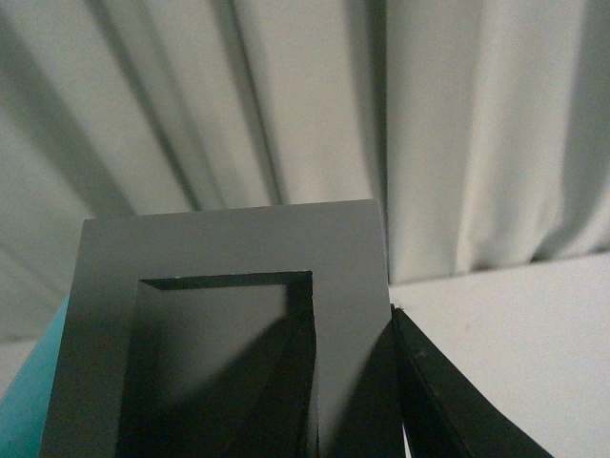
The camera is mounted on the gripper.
Pixel (233, 237) has a depth from the camera of 10.4 centimeters.
As the crow flies, pixel (345, 177) to pixel (233, 237) is 29.7 centimeters.
The photo places pixel (11, 255) at a depth of 44.9 centimeters.
The 3D distance between pixel (228, 333) and pixel (358, 402) comes to 4.1 centimeters.
